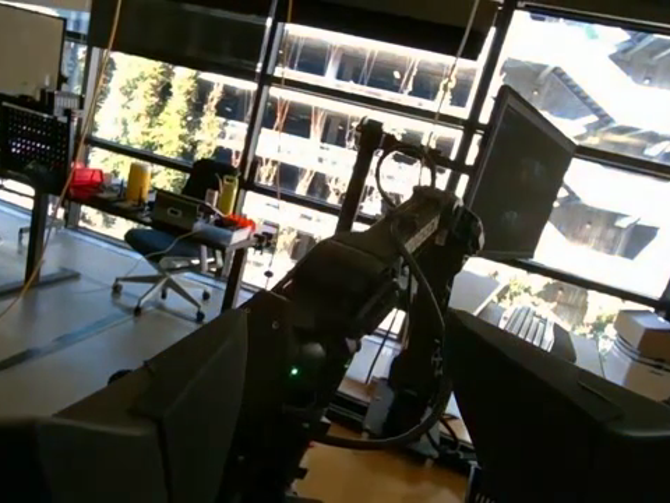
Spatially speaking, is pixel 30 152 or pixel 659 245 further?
pixel 659 245

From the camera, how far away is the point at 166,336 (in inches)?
108.20

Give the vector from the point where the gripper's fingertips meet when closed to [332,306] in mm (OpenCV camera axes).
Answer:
(-4, 24, 248)

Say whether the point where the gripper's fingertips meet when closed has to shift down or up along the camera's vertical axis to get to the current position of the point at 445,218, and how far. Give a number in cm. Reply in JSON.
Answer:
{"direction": "up", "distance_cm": 5.8}

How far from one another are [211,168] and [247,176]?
0.60m

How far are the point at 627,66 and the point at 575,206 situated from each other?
92.3 cm

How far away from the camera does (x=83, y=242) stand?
3.95m

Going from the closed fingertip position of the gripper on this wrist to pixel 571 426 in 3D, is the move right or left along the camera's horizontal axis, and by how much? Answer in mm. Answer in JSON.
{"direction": "right", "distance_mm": 31}

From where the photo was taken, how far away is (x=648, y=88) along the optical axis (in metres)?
3.02

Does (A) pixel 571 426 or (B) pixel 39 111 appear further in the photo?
(B) pixel 39 111

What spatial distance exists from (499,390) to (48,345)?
8.981ft

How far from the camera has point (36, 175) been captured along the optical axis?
222.5 cm

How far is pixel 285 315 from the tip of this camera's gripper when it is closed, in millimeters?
217

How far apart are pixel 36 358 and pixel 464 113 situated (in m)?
3.03

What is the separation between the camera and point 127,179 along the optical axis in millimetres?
2417

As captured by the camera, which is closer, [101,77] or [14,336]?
[14,336]

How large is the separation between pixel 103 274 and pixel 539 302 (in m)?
3.29

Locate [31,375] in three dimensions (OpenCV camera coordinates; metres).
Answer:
(-1.435, 0.584, 2.006)

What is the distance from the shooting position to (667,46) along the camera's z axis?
2.96m

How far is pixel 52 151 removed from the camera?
2.21 m

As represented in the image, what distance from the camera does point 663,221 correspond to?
312.9 centimetres

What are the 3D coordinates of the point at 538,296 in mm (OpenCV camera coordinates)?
(1457, 328, 3353)

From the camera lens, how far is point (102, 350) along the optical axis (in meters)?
2.39

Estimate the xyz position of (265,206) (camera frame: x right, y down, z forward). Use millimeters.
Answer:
(-556, -361, 3573)

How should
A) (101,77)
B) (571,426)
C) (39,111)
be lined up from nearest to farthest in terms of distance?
(571,426) < (39,111) < (101,77)

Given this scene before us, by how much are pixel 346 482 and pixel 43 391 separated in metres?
1.89

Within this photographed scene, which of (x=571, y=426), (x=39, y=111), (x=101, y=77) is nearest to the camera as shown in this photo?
(x=571, y=426)
